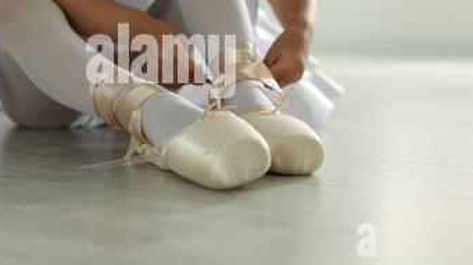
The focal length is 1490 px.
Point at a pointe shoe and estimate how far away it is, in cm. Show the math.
Location: (193, 144)
Edge pixels: (92, 97), (265, 172)
Size in the image = √((265 − 92)² + (172 − 97)²) = 189 px
Real size ≈ 18.0 cm
Distance from the camera = focal length × real size ÷ size in the image = 1490 × 18.0 ÷ 189 = 141.9 cm
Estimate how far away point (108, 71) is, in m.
1.57
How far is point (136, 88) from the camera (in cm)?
152.4
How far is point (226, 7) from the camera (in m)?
1.67
